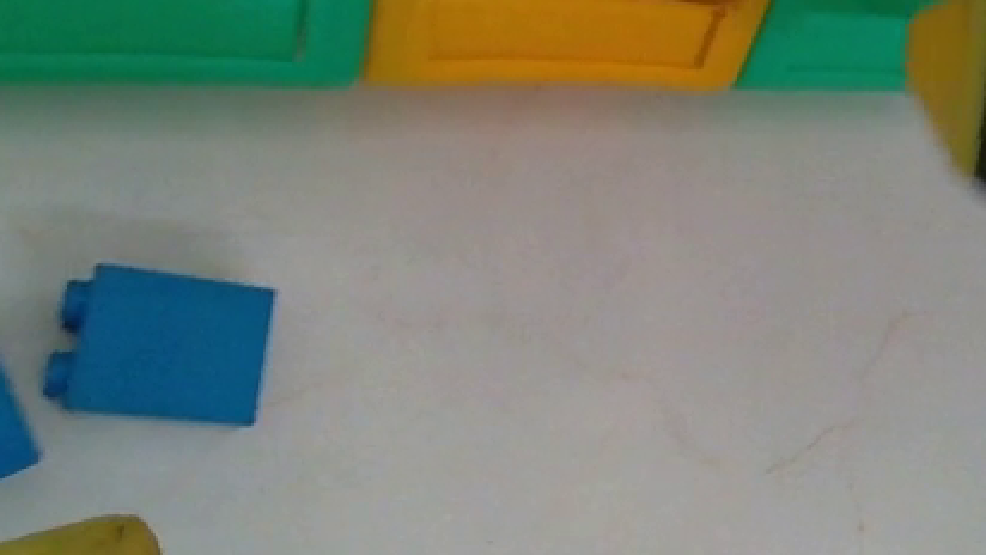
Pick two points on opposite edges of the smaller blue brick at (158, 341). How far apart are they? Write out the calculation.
Real size ≈ 3.1 cm
Opposite edges: (148, 415), (169, 273)
Size in the image = √((169 − 148)² + (415 − 273)²) = 144 px
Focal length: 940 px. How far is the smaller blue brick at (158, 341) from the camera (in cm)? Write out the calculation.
Distance = focal length × real size ÷ size in the image = 940 × 3.1 ÷ 144 = 20.2 cm
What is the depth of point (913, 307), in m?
0.364
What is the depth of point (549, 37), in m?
0.261
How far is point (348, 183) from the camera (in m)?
0.266
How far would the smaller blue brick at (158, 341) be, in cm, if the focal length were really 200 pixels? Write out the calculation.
Distance = focal length × real size ÷ size in the image = 200 × 3.1 ÷ 144 = 4.3 cm
